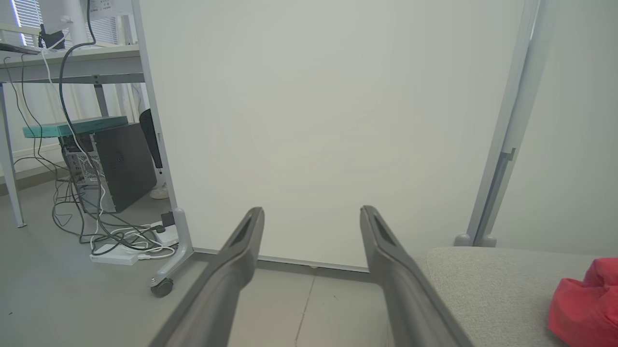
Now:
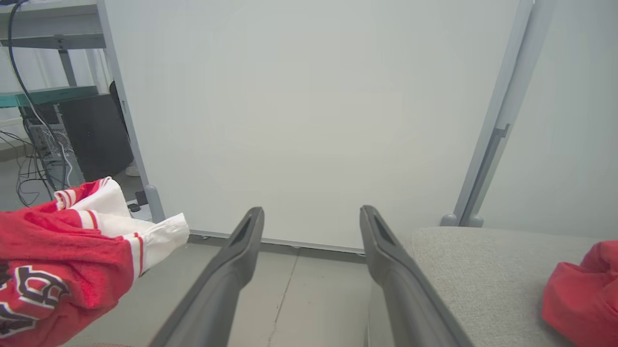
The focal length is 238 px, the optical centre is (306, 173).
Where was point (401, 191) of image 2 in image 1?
[415, 212]
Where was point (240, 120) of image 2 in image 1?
[262, 148]
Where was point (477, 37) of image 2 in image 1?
[479, 70]
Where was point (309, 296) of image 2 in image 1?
[328, 317]
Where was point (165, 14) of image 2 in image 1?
[199, 58]
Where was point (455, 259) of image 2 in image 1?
[468, 276]
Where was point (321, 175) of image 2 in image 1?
[338, 198]
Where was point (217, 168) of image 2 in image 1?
[241, 192]
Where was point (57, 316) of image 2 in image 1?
moved
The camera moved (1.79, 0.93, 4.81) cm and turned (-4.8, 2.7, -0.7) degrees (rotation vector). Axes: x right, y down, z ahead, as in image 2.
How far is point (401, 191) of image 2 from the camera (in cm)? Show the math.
Match in image 1: (415, 212)
Lens distortion: small
Corrected for the turn = (415, 212) rotated by (4.8, -2.7, 0.7) degrees = (400, 192)
Disparity in x = 400 − 401 = -1 px, too small to triangulate
Depth by eye ≈ 66.6 cm
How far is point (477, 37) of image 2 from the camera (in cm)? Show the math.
Match in image 1: (479, 70)
Lens distortion: too large to triangulate
Depth by eye ≈ 49.9 cm
